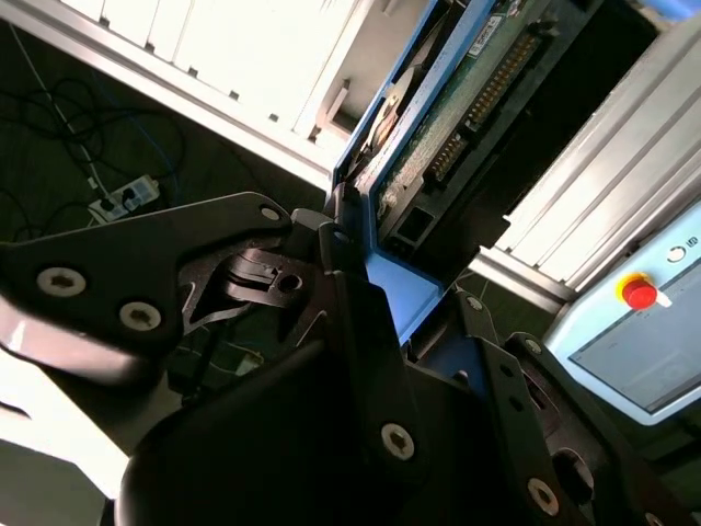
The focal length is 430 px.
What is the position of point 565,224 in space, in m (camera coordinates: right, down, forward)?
(0.226, -0.038, 0.450)

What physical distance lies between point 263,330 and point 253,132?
3.955 feet

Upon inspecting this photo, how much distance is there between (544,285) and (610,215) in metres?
0.100

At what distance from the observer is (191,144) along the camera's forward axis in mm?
1249

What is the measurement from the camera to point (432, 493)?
67 millimetres

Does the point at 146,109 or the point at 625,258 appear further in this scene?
the point at 146,109

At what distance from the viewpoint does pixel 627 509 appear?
8.0 centimetres

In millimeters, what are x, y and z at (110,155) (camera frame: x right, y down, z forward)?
(-702, -311, 1263)

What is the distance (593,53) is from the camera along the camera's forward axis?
9.7 centimetres

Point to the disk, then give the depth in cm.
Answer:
(438, 122), 12.9 cm

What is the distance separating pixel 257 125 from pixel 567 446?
0.374 m

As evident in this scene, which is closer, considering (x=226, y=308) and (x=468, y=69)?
(x=226, y=308)

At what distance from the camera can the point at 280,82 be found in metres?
0.385

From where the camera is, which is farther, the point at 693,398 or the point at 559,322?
the point at 693,398

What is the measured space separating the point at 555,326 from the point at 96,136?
1.293 m

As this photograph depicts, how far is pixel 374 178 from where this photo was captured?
0.157 meters

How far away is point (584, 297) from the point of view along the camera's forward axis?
0.461 m

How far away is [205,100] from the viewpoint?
0.393m

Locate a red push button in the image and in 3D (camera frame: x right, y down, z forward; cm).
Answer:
(638, 292), at (28.8, 3.1, 42.7)
